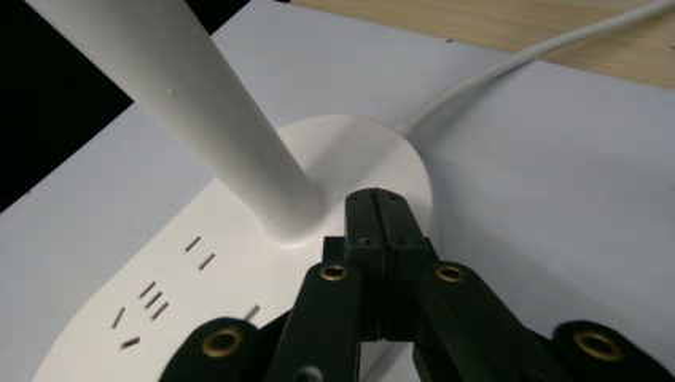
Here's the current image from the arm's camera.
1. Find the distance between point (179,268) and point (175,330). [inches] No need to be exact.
1
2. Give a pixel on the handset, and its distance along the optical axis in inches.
not visible
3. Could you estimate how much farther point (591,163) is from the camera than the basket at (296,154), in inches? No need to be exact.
can't see any basket
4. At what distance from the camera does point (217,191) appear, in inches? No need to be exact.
6
